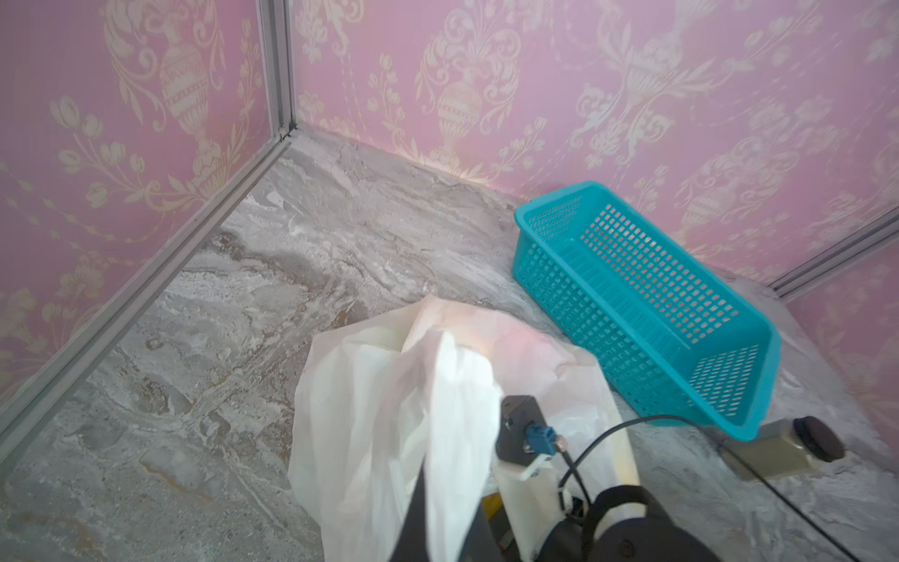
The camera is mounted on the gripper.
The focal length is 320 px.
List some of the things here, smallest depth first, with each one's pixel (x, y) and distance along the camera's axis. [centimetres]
1. bottle with black cap: [784, 447], 36.4 cm
2. teal plastic basket: [668, 334], 53.9 cm

